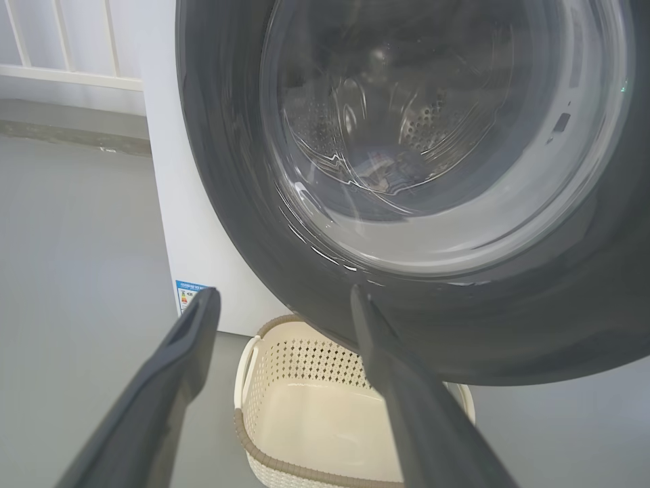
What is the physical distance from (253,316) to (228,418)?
0.161 meters

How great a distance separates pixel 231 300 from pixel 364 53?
1.356ft

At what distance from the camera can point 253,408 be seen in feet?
1.504

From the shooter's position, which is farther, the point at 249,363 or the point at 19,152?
the point at 19,152

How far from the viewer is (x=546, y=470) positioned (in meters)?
0.522

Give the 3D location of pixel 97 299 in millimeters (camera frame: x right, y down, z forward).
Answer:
(-461, 114, 630)

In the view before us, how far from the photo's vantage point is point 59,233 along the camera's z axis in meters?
0.747

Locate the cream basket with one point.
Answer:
[248,433]

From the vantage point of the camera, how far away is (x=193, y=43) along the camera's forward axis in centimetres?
30.3

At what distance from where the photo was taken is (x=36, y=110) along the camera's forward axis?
1.111 metres

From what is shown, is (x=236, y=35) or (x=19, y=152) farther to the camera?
(x=19, y=152)

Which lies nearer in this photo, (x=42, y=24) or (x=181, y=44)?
(x=181, y=44)

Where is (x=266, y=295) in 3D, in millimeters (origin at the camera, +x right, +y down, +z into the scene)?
(-96, 85, 538)

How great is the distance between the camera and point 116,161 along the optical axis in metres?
1.048

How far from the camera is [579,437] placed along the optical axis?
1.898 feet

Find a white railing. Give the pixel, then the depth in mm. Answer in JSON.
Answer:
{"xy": [32, 67], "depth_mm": 1030}

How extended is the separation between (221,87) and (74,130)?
3.472 feet

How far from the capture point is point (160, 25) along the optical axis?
12.66 inches

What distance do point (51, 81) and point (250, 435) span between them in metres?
1.433
